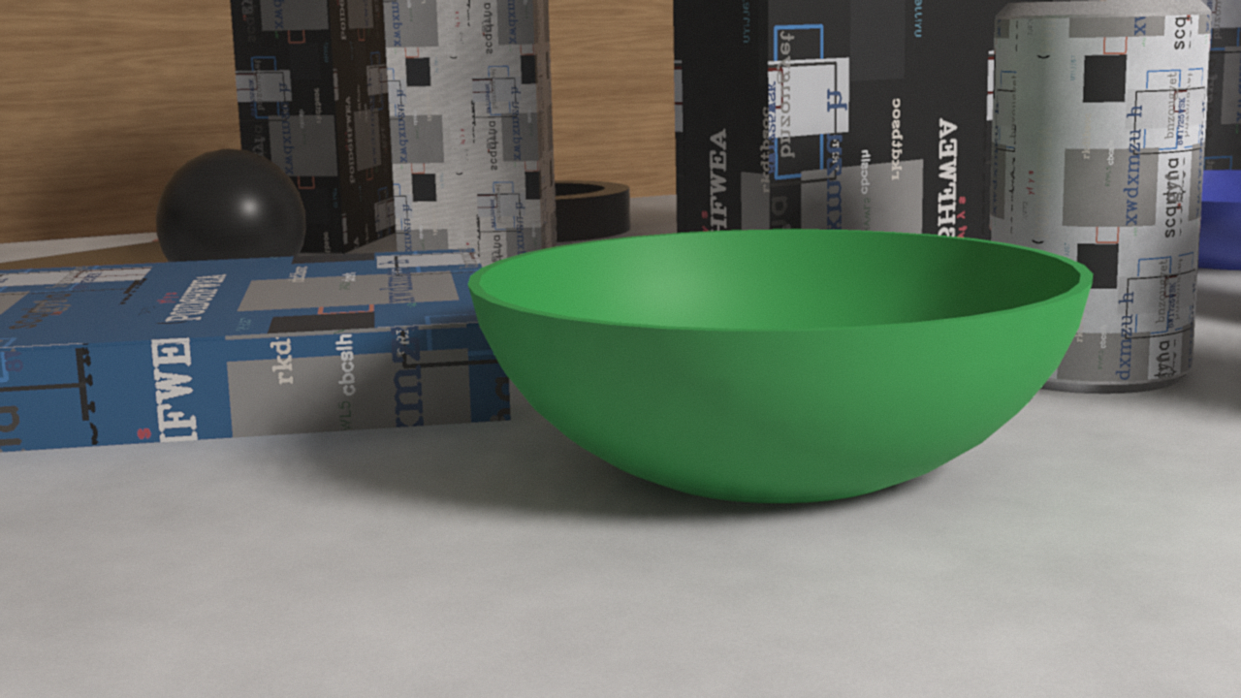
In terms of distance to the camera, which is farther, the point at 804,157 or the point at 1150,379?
the point at 804,157

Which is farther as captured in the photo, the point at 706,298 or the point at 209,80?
the point at 209,80

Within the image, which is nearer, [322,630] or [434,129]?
[322,630]

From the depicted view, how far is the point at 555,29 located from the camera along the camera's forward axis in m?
1.239

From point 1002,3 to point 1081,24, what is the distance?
0.185 meters

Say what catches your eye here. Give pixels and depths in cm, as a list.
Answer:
- ball (230, 209): 67.7 cm

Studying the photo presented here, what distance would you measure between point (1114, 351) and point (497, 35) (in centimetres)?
34.0

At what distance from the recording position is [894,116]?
2.034 ft

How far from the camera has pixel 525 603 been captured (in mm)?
327

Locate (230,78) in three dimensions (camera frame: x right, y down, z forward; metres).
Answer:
(-0.289, -0.201, 1.147)

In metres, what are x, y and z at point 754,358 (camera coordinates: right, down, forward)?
(0.029, 0.002, 0.337)

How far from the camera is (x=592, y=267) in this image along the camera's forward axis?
18.59 inches

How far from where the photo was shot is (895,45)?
2.014 feet

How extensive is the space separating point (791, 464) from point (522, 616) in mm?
77

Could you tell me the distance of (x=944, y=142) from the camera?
2.094 ft

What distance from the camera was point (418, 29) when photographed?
710 millimetres

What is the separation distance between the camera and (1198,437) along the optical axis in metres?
0.439

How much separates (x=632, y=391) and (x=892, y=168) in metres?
0.303
